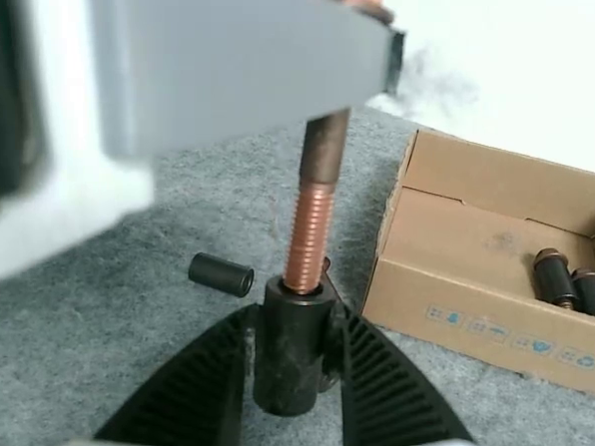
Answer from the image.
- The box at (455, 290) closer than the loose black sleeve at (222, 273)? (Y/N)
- Y.
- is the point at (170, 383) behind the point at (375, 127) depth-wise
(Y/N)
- N.
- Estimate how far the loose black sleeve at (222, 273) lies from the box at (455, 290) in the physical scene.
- 126mm.
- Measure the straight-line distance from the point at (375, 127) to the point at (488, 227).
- 164mm.
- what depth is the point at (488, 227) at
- 329mm.
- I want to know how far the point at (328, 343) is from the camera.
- 114mm.
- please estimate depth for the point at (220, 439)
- 78mm.
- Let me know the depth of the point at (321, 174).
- 109mm.
